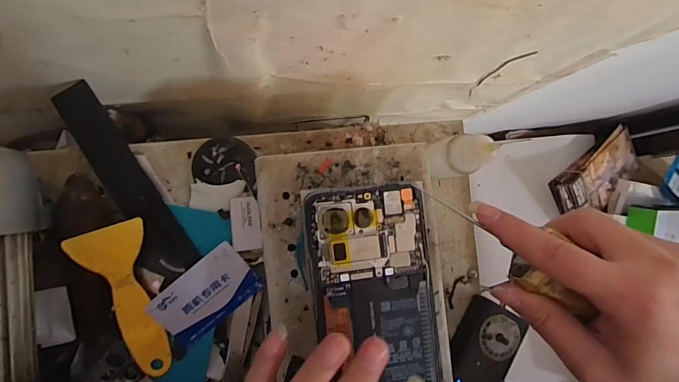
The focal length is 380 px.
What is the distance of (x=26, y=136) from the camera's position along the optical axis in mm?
452

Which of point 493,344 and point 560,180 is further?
point 560,180

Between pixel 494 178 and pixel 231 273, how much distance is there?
73.2 cm

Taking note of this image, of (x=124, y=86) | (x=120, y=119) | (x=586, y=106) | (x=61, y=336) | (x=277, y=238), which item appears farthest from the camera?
(x=586, y=106)

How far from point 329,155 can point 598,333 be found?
203mm

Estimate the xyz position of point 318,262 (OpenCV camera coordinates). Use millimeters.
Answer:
(-13, 43, 230)

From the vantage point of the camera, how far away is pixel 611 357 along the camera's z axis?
8.03 inches

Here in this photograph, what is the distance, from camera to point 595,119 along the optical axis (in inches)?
32.96

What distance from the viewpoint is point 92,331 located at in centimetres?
32.3

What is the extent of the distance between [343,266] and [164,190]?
20.6 centimetres

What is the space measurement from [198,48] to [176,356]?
0.261 m

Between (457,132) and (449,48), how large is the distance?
3.28 inches

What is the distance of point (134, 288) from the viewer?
31.8cm

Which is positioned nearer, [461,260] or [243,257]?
[243,257]

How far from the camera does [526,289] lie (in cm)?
23.2

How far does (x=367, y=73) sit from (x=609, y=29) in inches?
9.02

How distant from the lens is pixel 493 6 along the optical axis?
0.945 ft

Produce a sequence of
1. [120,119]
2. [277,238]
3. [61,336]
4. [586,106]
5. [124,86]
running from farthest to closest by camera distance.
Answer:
[586,106], [120,119], [124,86], [61,336], [277,238]

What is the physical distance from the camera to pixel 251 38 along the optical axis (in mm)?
296

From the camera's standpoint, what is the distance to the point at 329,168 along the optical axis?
29.4 centimetres

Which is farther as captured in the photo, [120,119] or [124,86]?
[120,119]

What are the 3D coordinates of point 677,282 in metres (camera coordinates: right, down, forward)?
(0.168, 0.046, 0.191)

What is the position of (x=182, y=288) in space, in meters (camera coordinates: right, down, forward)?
(-0.134, 0.083, 0.326)
